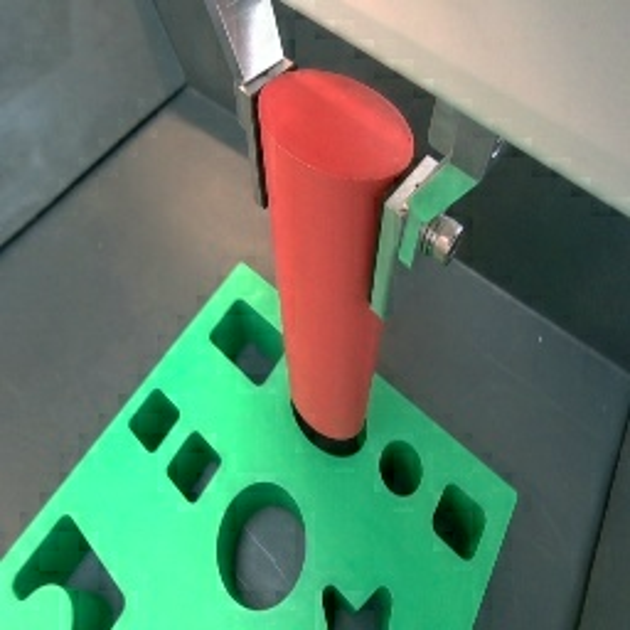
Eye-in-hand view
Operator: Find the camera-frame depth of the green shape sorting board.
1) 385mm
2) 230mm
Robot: 2
